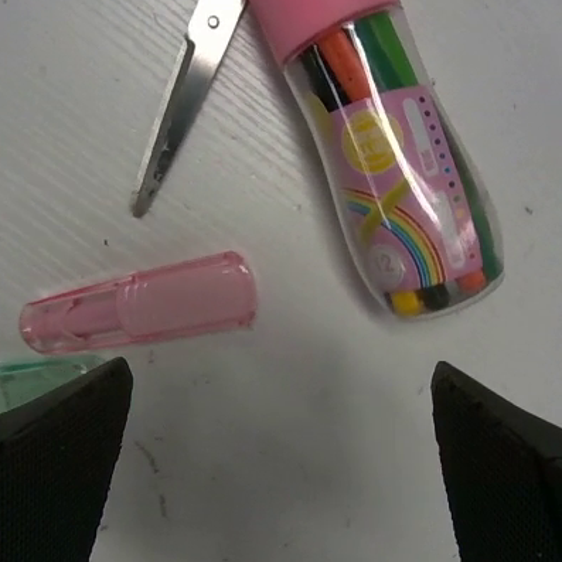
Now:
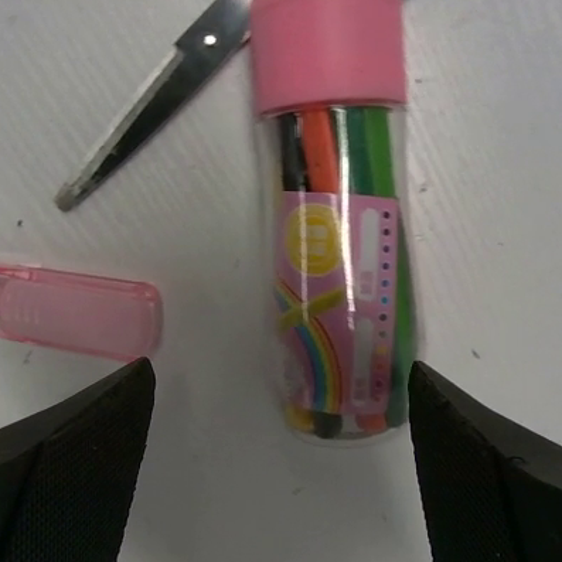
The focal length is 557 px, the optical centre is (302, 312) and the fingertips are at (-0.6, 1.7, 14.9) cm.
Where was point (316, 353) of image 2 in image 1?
[407, 237]
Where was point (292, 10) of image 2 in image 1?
out of view
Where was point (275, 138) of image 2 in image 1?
[302, 75]
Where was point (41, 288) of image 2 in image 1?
[147, 285]
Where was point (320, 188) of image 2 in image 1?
[358, 97]
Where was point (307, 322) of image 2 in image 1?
[389, 215]
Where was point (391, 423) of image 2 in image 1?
[489, 277]
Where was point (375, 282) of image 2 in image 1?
[434, 157]
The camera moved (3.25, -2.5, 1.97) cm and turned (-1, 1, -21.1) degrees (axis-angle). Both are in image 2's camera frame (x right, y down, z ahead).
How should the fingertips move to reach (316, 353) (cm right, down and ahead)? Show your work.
Same point in image 1: (407, 237)
Lens distortion: small
With the camera's turn undone = (407, 237) rotated by (1, -1, 21.1) degrees = (419, 269)
Disparity in x = 419 - 316 = 103 px
Pixels from centre = 419 - 302 = 117 px
Depth = (focal length · move right - pixels from centre · move ahead) / disparity = (557 · 3.25 - 117 · 1.97) / 103 = (1810.25 - 230.49) / 103 = 1579.76 / 103 = 15.3 cm
Right of the camera = (x - centre x) · depth / focal length = (316 - 302) · 15.3 / 557 = 0.4 cm
Down from the camera = (y - centre y) · depth / focal length = (353 - 312) · 15.3 / 557 = 1.1 cm
From the fingertips = (right, down, depth) - fingertips = (0.4, 1.1, 15.3) - (-0.6, 1.7, 14.9) = (1.0, -0.6, 0.4) cm
Would the fingertips close on that exact spot? maybe
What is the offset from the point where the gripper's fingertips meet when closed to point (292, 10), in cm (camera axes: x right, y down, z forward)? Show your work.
Same point in image 1: out of view, so can't triangulate
Depth ≈ 14.2 cm
Right of the camera = (x - centre x) · depth / focal length = (292 - 302) · 14.2 / 557 = -0.3 cm
Down from the camera = (y - centre y) · depth / focal length = (10 - 312) · 14.2 / 557 = -7.7 cm
From the fingertips = (right, down, depth) - fingertips = (-0.3, -7.7, 14.2) - (-0.6, 1.7, 14.9) = (0.3, -9.4, -0.7) cm
Would the fingertips close on that exact spot? no
